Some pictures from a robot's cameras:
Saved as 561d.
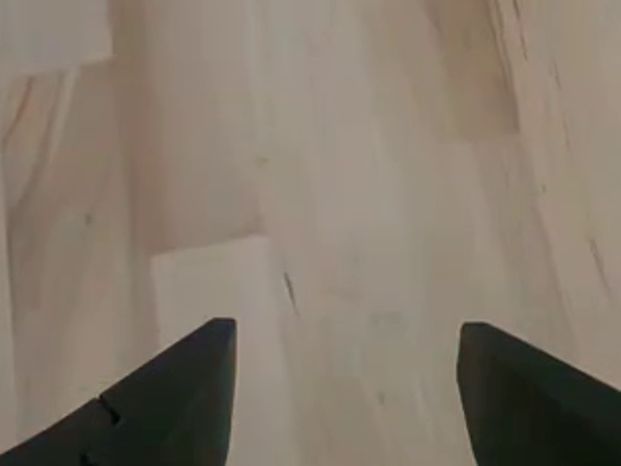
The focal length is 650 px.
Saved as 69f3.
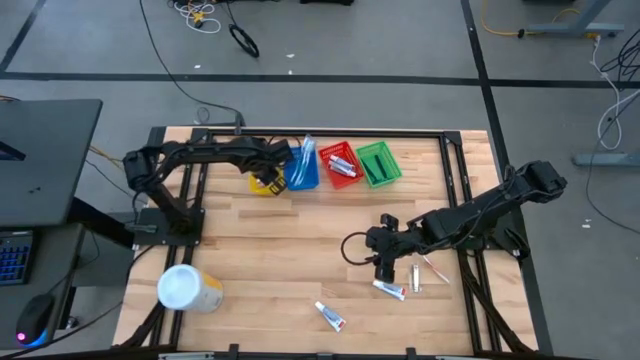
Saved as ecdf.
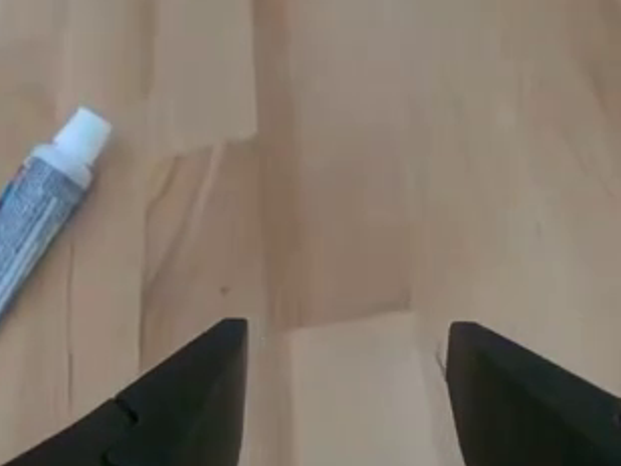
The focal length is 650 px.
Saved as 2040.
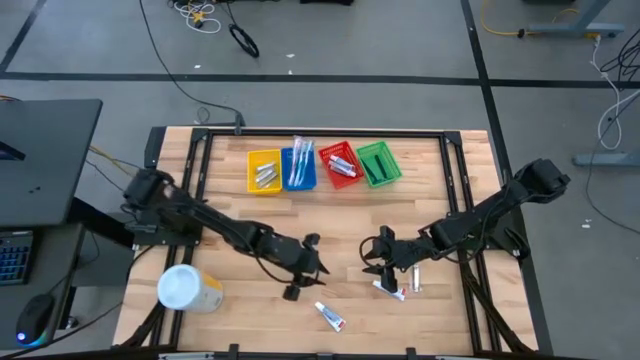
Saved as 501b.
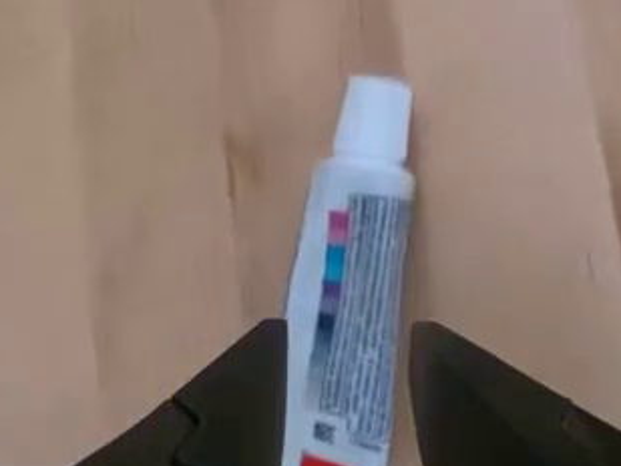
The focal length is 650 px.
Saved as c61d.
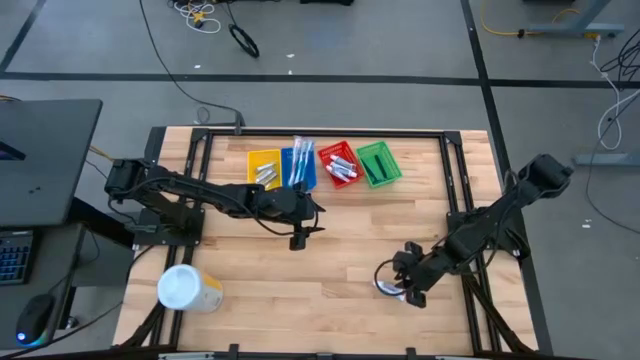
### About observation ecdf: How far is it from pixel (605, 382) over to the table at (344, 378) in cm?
7.3 cm

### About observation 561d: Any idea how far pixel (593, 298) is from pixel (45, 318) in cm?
18.3 cm

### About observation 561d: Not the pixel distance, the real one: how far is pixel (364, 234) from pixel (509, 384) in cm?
13.7 cm

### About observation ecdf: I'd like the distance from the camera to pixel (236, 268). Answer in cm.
22.4 cm

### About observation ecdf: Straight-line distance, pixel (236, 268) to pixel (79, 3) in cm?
17.4 cm

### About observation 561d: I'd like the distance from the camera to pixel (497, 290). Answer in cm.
21.3 cm

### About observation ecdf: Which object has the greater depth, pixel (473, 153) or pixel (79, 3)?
pixel (79, 3)

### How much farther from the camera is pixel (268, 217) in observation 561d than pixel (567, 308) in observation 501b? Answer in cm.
7.8 cm

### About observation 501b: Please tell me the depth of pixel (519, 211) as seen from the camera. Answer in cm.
15.2 cm

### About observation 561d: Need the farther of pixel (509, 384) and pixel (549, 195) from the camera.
pixel (549, 195)

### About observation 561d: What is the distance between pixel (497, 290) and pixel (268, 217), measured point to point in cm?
8.0 cm

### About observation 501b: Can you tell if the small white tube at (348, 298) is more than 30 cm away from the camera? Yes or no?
no

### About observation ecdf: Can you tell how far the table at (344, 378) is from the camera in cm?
19.8 cm

